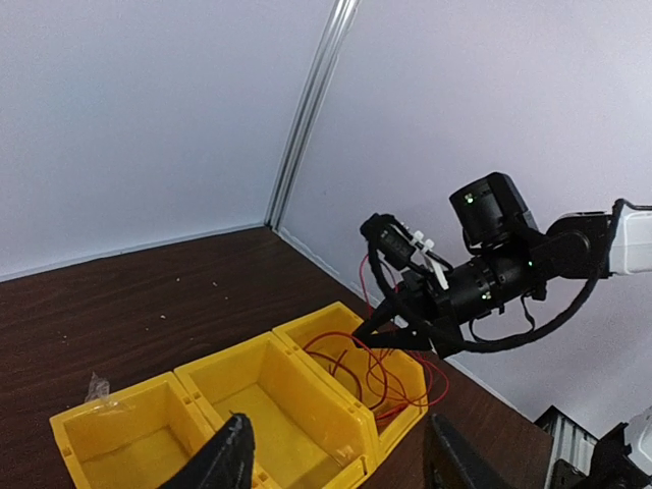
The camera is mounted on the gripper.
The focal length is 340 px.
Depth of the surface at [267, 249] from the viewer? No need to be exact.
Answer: ~65 centimetres
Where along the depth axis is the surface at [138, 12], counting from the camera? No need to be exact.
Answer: ~33 centimetres
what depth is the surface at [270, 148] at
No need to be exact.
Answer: ~67 centimetres
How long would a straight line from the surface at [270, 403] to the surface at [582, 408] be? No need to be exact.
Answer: ~52 centimetres
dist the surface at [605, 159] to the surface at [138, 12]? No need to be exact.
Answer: ~68 centimetres
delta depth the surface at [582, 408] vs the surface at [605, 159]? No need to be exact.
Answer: ~7 centimetres
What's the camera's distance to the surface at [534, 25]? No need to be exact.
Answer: ~39 centimetres
